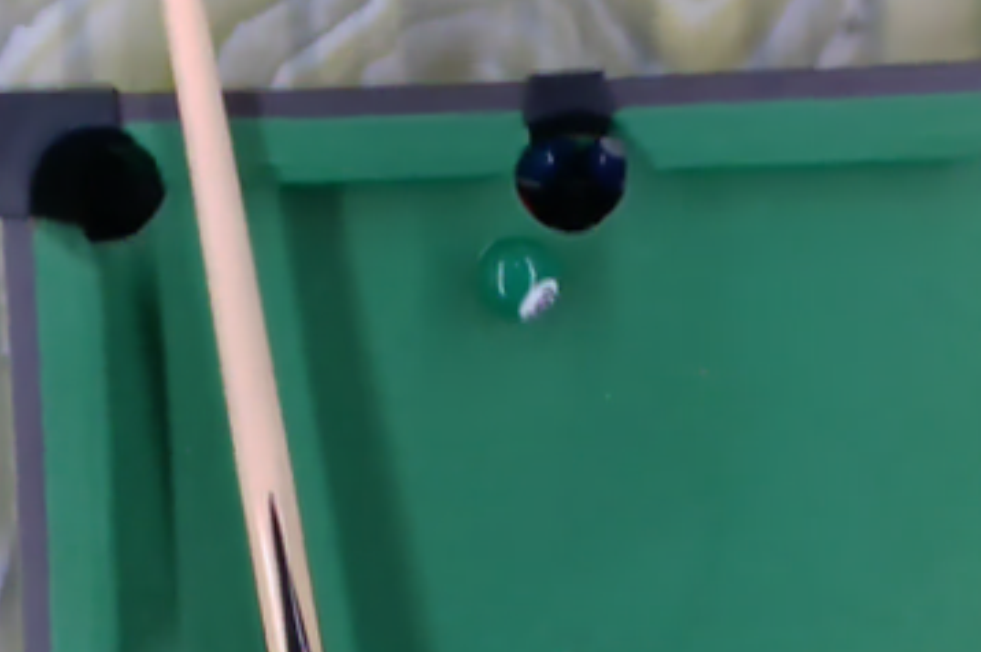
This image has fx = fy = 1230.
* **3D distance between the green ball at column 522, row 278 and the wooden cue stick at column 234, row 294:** 8.5 centimeters
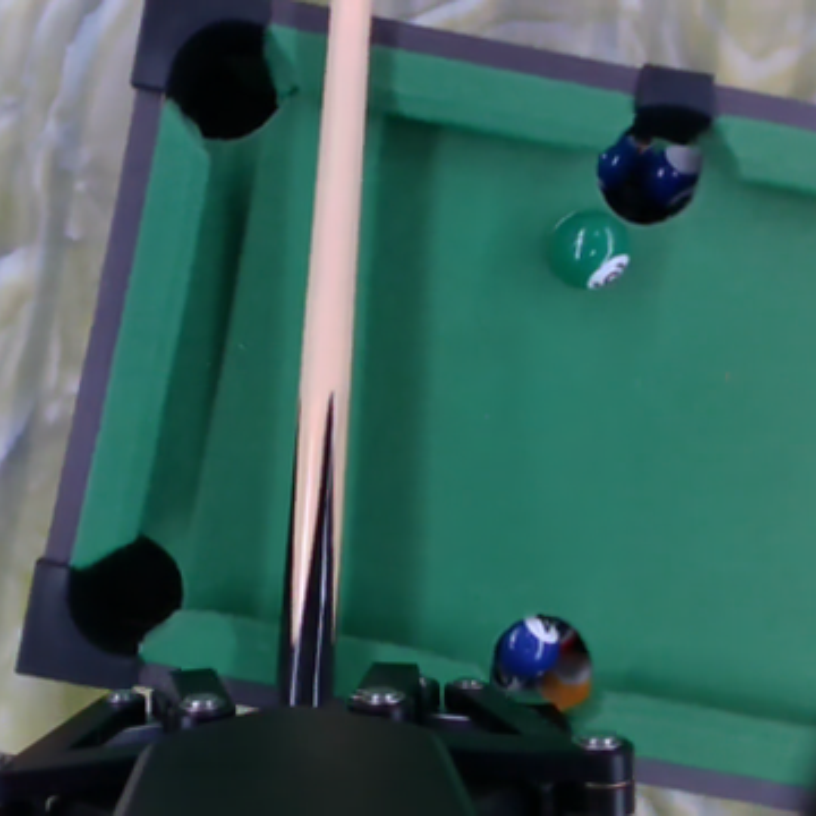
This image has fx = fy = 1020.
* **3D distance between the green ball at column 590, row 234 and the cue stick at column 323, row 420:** 10.6 centimeters
